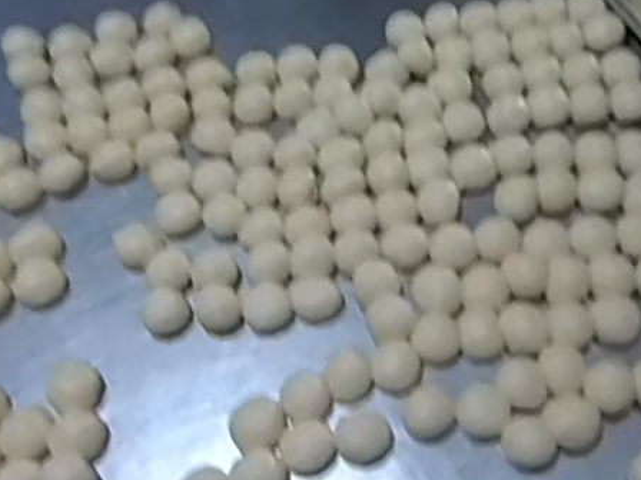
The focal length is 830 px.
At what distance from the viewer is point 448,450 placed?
26.45 inches

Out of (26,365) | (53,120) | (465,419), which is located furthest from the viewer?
(53,120)

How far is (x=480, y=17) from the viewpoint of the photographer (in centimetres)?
91.6

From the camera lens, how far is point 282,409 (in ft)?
2.32

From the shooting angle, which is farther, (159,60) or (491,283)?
(159,60)

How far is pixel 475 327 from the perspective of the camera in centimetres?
71.8

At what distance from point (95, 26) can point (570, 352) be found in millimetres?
640

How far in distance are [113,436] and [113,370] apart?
6.0cm

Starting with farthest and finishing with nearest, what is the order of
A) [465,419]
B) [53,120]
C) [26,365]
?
[53,120] > [26,365] > [465,419]

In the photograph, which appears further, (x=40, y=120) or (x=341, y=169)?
(x=40, y=120)

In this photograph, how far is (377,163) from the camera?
2.689 ft

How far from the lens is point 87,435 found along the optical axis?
0.71m

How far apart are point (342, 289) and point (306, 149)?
6.27 inches

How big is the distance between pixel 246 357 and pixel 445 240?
8.33 inches

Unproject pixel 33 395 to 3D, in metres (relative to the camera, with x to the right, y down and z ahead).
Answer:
(-0.251, 0.137, 0.744)

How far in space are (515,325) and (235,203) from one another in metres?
0.29

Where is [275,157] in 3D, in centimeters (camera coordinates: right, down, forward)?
(-4.4, -8.2, 84.2)

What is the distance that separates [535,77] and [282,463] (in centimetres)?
48.1

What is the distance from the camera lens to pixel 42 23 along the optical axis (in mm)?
1013

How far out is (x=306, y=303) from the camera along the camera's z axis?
0.75 metres

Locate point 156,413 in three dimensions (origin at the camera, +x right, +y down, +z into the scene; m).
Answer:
(-0.140, 0.150, 0.721)

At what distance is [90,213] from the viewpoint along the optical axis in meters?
0.85

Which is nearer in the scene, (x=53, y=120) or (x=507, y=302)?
(x=507, y=302)
